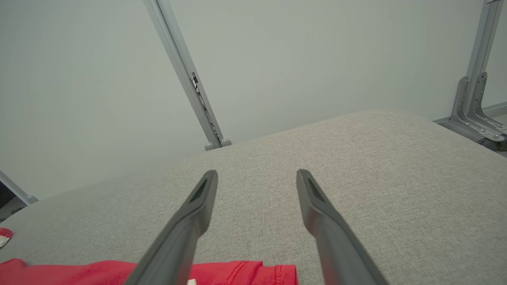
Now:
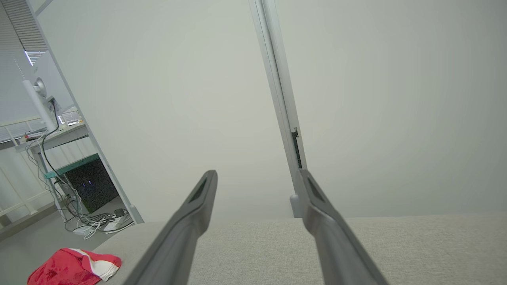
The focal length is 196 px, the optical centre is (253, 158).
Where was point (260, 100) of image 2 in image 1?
[149, 46]
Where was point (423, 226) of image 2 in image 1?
[290, 131]
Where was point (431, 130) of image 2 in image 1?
[306, 65]
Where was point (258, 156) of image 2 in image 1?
[163, 109]
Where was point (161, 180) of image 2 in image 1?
[57, 158]
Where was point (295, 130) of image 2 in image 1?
[194, 76]
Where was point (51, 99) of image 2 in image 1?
out of view
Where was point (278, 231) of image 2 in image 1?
[178, 163]
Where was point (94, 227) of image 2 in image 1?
out of view
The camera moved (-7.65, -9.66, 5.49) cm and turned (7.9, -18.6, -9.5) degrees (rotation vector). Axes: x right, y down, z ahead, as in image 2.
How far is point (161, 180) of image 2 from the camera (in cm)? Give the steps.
Match in image 1: (57, 158)
Lens distortion: too large to triangulate
Depth ≈ 97.3 cm
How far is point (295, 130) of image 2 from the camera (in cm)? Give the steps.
Match in image 1: (194, 76)
Lens distortion: small
Corrected for the turn = (194, 76) rotated by (-7.9, 18.6, 9.5) degrees = (271, 106)
Shift in x = 271 - 295 = -24 px
Pixels from centre = 271 - 253 = 18 px
Depth = (focal length × move right - pixels from centre × move ahead) / shift = (196 × (-7.65) - 18 × 5.49) / (-24) = (-1499.4 - 98.82) / (-24) = -1598.22 / (-24) = 66.6 cm
